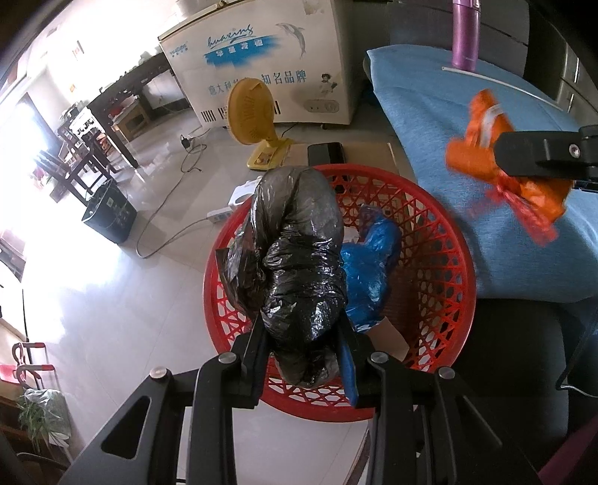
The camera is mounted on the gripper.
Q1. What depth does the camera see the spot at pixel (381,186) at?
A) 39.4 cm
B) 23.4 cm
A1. B) 23.4 cm

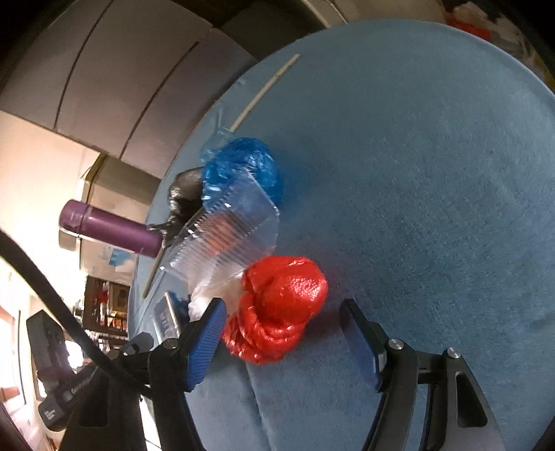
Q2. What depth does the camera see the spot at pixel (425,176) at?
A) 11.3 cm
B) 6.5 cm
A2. A) 11.3 cm

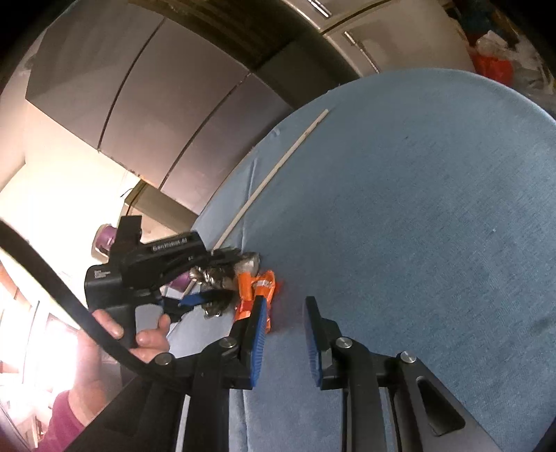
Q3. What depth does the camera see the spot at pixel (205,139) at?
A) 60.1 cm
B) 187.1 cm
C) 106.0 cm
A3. A) 60.1 cm

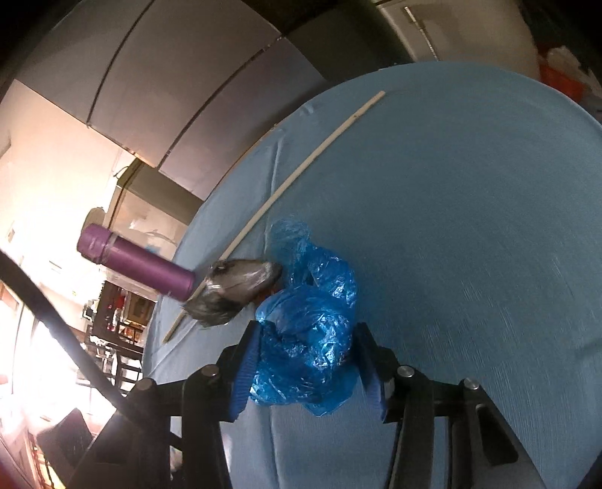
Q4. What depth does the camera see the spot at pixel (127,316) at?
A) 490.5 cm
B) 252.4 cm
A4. B) 252.4 cm

